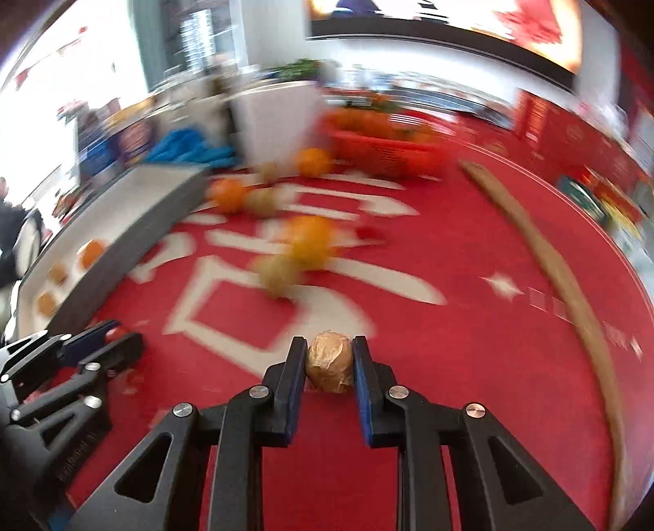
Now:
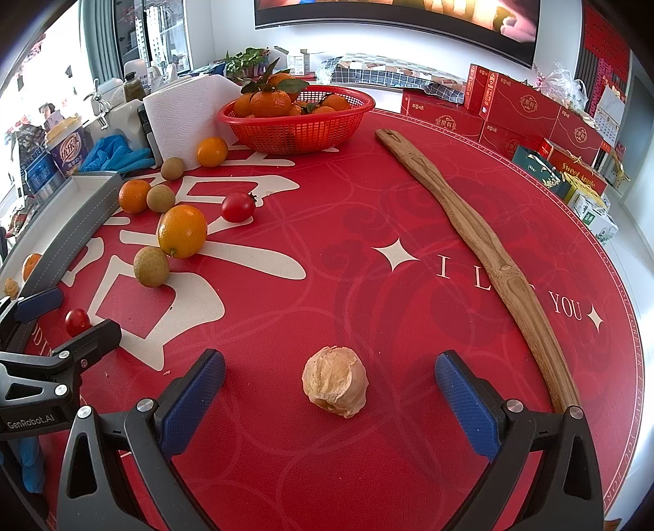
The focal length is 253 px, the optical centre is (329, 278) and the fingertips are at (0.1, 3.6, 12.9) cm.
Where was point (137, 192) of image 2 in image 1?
[235, 193]
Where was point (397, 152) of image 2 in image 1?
[486, 186]
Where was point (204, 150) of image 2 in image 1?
[311, 161]
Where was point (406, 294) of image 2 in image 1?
[518, 323]
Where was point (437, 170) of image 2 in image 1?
[523, 208]
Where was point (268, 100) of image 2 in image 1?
[376, 121]
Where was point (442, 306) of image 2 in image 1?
[542, 335]
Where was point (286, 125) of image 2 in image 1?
[400, 150]
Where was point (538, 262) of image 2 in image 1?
[598, 298]
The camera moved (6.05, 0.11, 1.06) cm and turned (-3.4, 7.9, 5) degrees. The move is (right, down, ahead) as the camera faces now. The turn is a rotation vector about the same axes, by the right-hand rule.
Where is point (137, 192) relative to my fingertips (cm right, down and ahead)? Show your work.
Same point in image 1: (235, 193)
Lens distortion: too large to triangulate
Estimated depth ~ 16.8 cm
Right of the camera ~ -17.1 cm
Down from the camera ~ -7.7 cm
Offset = (right, down, depth) - fingertips = (-17.1, -7.7, 16.8) - (0.1, 3.6, 12.9) = (-17.2, -11.3, 3.9) cm
Between the fingers? no
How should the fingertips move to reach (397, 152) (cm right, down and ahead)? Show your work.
Same point in image 1: (486, 186)
Lens distortion: too large to triangulate
Estimated depth ~ 22.1 cm
Right of the camera ~ 6.7 cm
Down from the camera ~ -12.5 cm
Offset = (right, down, depth) - fingertips = (6.7, -12.5, 22.1) - (0.1, 3.6, 12.9) = (6.6, -16.1, 9.2) cm
Between the fingers? no
